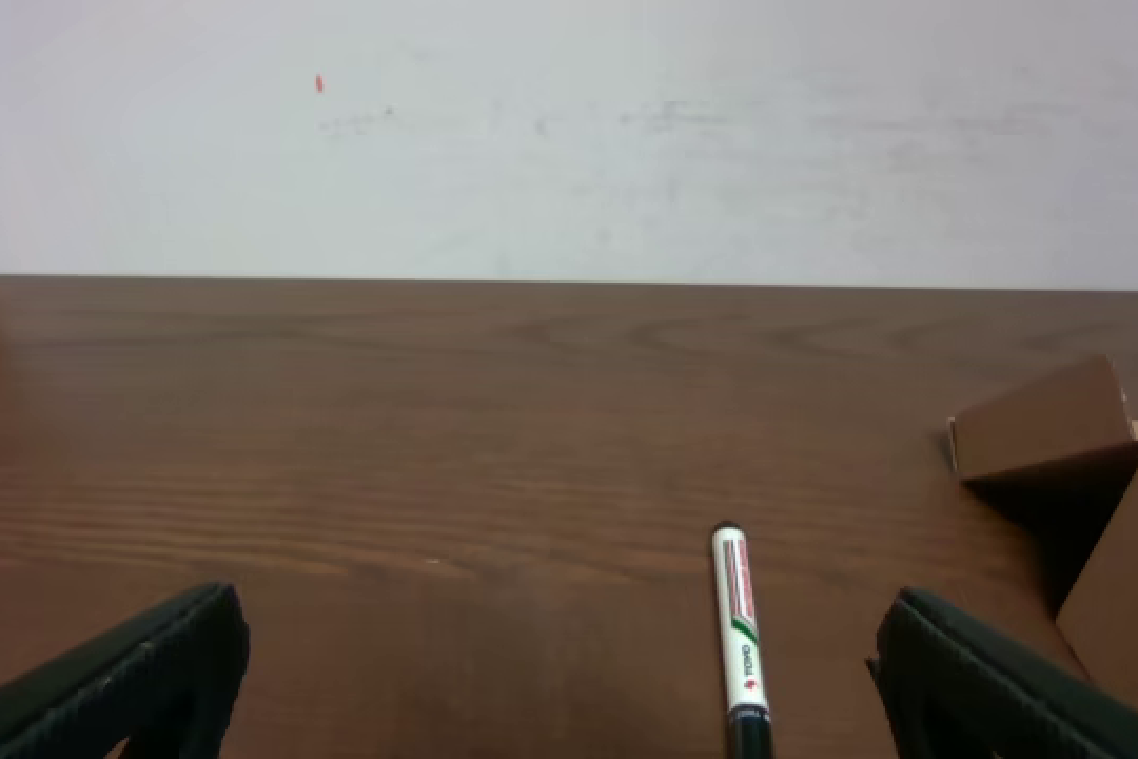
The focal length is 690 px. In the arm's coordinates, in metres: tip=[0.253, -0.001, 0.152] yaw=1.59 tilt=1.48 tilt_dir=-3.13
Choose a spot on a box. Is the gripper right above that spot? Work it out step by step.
Box: pixel (1048, 441)
Where the gripper would land: below the picture
Offset right in the picture: about 0.224 m
Offset up in the picture: about 0.183 m
Picture right, in the arm's axes = (cos(yaw), sin(yaw)) = (cos(1.59), sin(1.59)) = (-0.019, 1.000)
Picture up, in the arm's axes = (-sin(yaw), cos(yaw)) = (-1.000, -0.019)
Move = offset right * picture right + offset up * picture up = 0.224 * (-0.019, 1.000) + 0.183 * (-1.000, -0.019) = (-0.187, 0.221) m
New position = tip + move = (0.253, -0.001) + (-0.187, 0.221) = (0.066, 0.220) m
Length of the move = sqrt((-0.187)^2 + 0.221^2) = 0.289 m
Lined up (within 0.02 m)? 0.289 >= 0.02, so no
